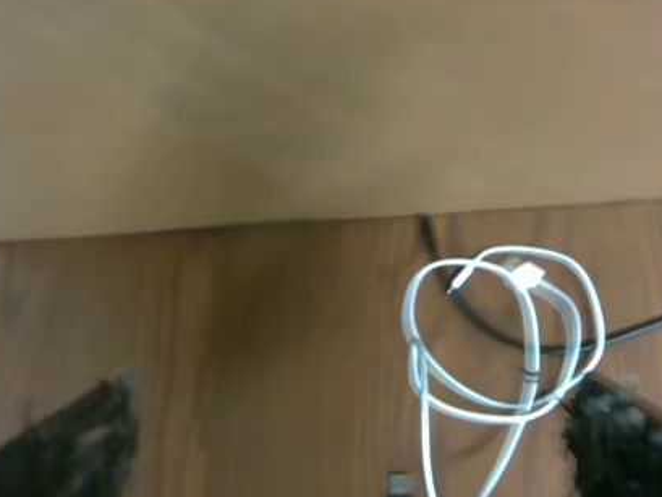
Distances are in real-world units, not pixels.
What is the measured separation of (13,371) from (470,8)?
519mm

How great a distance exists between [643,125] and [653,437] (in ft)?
0.74

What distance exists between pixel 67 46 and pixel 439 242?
26.2 cm

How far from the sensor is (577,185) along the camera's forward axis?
0.32 m

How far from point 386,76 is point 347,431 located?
24.5cm

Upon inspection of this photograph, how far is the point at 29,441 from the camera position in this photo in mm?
77

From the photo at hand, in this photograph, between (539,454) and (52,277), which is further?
(52,277)

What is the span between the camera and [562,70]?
0.22 metres

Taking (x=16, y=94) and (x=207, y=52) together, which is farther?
(x=16, y=94)

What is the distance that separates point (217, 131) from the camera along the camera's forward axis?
11.48 inches

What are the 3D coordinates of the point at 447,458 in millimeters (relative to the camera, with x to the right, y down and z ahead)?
(75, 135, 338)

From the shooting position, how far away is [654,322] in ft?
1.04

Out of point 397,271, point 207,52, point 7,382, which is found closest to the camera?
point 207,52

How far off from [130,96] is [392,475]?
0.919 feet

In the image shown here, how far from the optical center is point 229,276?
0.44m

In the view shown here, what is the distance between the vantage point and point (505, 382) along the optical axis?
0.34 m

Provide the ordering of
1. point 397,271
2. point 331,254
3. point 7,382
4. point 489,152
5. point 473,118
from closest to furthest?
point 473,118, point 489,152, point 397,271, point 331,254, point 7,382

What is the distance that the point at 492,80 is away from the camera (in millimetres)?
227

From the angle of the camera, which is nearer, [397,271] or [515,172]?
[515,172]

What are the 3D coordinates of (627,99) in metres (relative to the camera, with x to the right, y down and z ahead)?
(0.134, -0.067, 0.234)

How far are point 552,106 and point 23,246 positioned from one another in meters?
0.53

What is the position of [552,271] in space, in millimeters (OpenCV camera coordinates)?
(147, 15, 347)

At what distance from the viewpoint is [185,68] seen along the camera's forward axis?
0.772 ft
